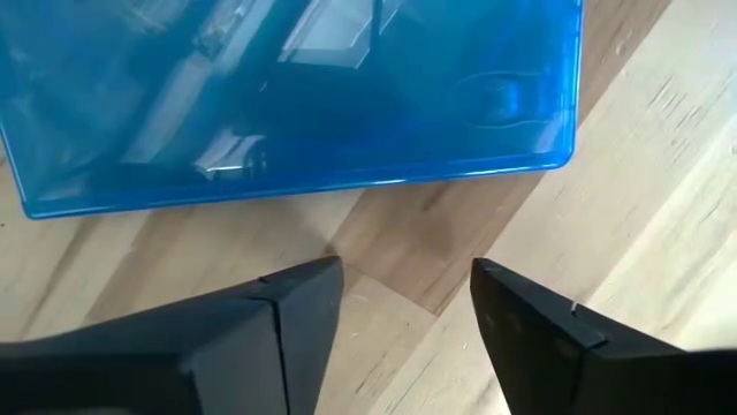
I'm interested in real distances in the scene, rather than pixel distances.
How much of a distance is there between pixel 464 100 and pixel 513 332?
57 mm

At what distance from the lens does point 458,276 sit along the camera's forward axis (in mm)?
107

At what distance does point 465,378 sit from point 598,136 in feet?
0.27

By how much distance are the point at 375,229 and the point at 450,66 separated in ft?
0.15

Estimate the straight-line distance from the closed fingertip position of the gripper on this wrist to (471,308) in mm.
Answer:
22

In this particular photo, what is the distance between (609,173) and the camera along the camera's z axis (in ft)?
0.35

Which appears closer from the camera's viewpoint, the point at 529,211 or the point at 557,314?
the point at 557,314

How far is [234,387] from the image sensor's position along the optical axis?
4.3 centimetres

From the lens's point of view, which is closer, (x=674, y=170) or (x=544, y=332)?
(x=544, y=332)

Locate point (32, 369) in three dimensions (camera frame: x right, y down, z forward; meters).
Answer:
(-0.031, 0.015, 0.034)

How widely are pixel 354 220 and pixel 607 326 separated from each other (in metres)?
0.06

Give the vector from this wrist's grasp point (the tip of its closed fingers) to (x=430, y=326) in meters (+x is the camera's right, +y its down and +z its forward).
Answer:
(0.006, 0.016, 0.000)

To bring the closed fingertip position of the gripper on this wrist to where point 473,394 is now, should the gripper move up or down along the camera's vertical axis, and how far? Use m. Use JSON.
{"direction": "down", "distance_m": 0.041}

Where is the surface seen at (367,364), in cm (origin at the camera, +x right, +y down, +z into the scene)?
(-0.2, 4.6, 10.9)

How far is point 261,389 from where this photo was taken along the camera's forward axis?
0.05 meters

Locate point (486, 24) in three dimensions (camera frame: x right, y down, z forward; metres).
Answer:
(0.028, -0.045, 0.091)

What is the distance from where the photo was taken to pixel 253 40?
0.09m

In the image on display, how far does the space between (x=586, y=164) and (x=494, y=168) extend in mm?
30

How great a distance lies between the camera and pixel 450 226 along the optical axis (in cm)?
10.5

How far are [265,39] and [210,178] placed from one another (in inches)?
1.40

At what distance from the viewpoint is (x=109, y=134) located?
8.6 cm

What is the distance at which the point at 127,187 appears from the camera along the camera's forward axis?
0.291 ft

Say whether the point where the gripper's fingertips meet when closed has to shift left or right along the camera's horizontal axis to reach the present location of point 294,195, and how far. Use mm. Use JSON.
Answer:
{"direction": "left", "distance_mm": 31}

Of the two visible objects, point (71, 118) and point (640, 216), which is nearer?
point (71, 118)

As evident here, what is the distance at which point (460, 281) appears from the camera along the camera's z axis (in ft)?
0.35
